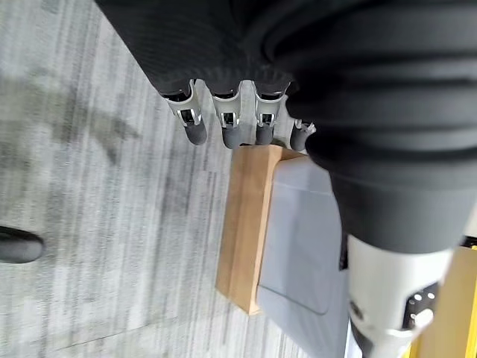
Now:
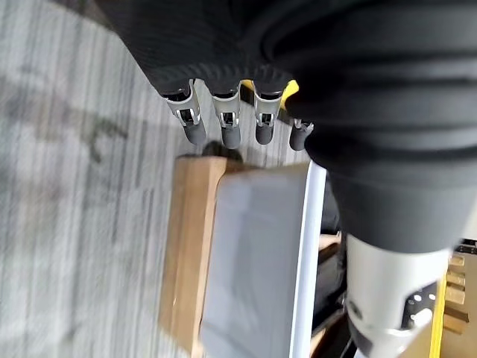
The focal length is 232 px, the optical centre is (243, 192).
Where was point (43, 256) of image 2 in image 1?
[132, 220]
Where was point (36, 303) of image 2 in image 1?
[129, 259]
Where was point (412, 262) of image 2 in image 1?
on the gripper
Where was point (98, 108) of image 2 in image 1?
hidden
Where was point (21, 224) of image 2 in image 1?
[114, 192]
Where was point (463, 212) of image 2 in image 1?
on the gripper
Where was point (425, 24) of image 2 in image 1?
on the gripper
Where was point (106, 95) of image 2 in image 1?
hidden
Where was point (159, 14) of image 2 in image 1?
on the gripper
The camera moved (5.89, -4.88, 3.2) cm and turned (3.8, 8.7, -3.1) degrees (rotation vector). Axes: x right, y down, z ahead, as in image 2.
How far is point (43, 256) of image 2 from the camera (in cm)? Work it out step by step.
Same point in image 1: (132, 220)
Lens distortion: small
With the camera's turn undone = (132, 220) rotated by (-3.8, -8.7, 3.1) degrees = (81, 231)
Parallax in x = 81 − 43 = 38 px
Pixels from centre = 81 − 243 = -162 px
Depth = (focal length × move right − pixels from centre × move ahead) ÷ parallax = (232 × 5.89 − (-162) × 3.2) ÷ 38 = (1366.48 − (-518.4)) ÷ 38 = 1884.88 ÷ 38 = 49.6 cm
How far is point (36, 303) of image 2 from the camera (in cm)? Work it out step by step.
Same point in image 1: (129, 259)
Lens distortion: small
With the camera's turn undone = (129, 259) rotated by (-3.8, -8.7, 3.1) degrees = (74, 275)
Parallax in x = 74 − 36 = 38 px
Pixels from centre = 74 − 243 = -169 px
Depth = (focal length × move right − pixels from centre × move ahead) ÷ parallax = (232 × 5.89 − (-169) × 3.2) ÷ 38 = (1366.48 − (-540.8)) ÷ 38 = 1907.28 ÷ 38 = 50.2 cm
